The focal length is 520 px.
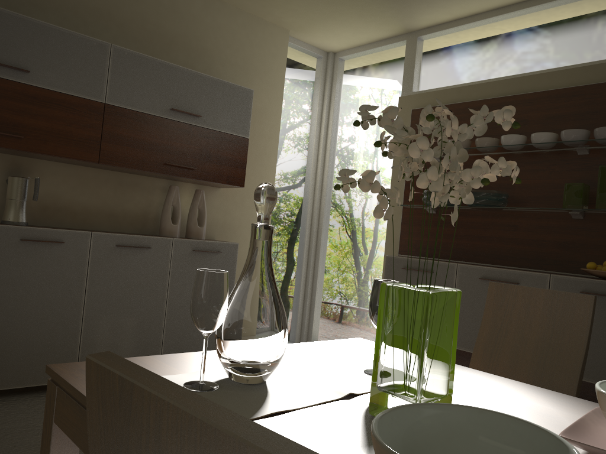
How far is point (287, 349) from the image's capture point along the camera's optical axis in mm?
1494

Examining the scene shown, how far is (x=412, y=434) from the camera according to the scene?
70 centimetres

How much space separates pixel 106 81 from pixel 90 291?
1.37 metres

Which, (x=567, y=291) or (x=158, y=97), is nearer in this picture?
(x=567, y=291)

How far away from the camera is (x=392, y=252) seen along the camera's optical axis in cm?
443

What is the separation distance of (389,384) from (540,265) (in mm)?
2882

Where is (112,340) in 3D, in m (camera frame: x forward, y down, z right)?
(3.51, 0.76, -1.27)

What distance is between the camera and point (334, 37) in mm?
4897

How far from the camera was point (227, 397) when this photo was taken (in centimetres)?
100

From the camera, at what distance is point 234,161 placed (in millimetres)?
4086

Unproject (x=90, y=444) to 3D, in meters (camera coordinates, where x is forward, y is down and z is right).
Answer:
(0.36, 0.15, -0.15)

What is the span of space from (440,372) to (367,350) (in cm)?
65

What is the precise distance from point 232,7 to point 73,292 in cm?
265

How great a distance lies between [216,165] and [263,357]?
3.06 meters

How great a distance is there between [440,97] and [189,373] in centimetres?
362

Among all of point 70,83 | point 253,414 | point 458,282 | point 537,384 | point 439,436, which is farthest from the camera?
point 458,282

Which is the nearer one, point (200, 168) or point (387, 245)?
point (200, 168)

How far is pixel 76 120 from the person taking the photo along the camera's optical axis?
10.8 ft

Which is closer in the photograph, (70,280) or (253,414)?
(253,414)

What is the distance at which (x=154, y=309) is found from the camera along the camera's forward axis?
146 inches

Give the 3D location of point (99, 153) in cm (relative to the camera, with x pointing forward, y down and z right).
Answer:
(338, -47, -131)

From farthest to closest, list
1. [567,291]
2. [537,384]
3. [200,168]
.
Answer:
[200,168]
[567,291]
[537,384]

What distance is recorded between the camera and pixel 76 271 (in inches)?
131
